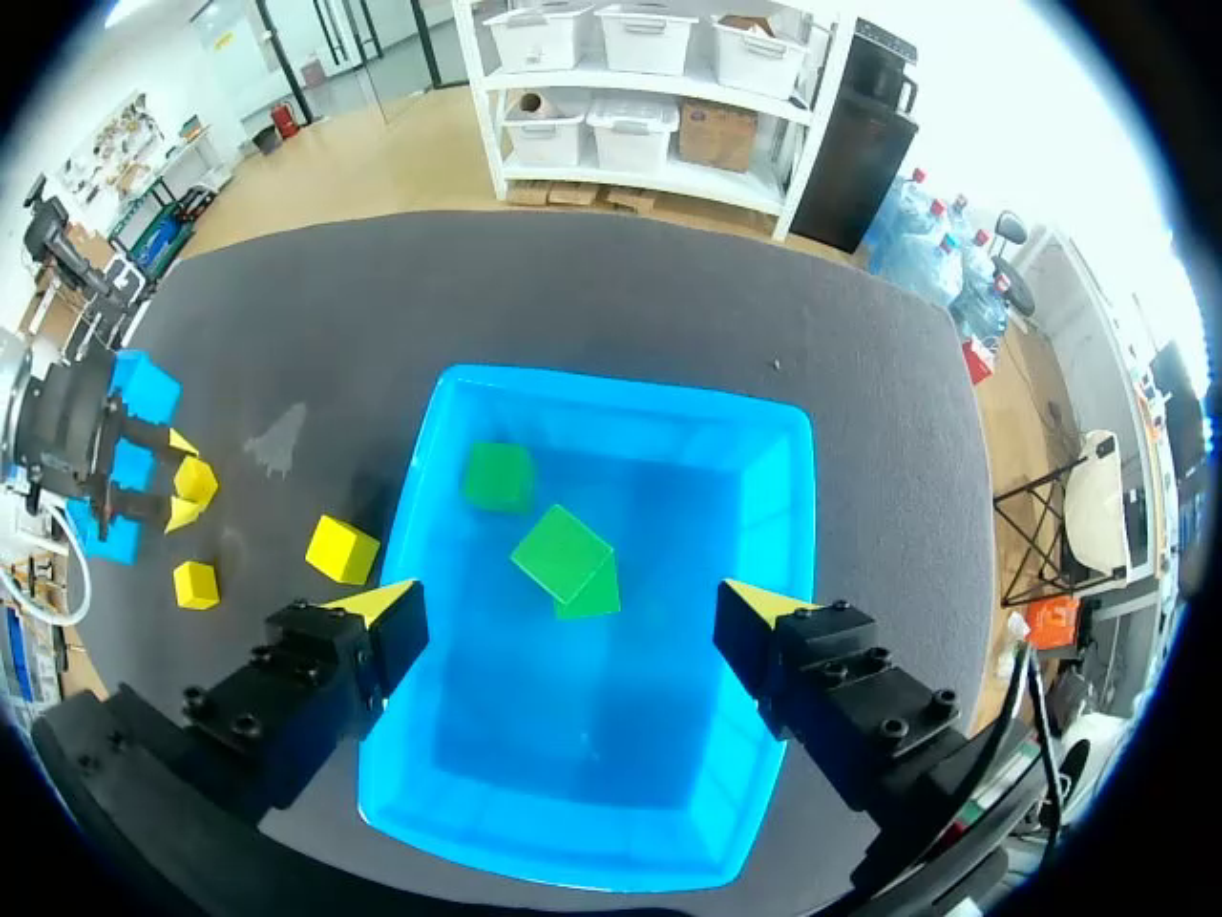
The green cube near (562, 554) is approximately 28 mm in width.
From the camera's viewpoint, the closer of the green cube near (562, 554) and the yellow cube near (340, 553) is the green cube.
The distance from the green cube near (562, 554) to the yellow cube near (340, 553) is 134 mm.
